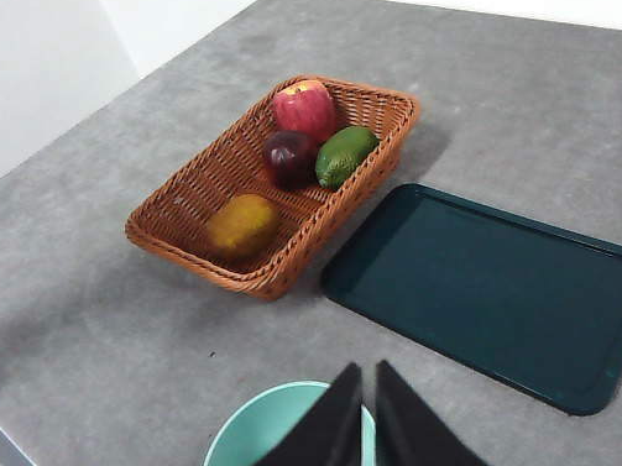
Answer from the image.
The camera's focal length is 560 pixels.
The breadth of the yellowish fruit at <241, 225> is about 2.9 inches.
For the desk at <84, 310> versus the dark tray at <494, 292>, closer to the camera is the dark tray.
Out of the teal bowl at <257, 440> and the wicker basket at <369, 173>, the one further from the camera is the wicker basket.
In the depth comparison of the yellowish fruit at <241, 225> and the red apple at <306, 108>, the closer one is the yellowish fruit.
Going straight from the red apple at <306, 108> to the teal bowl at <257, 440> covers 14.1 inches.
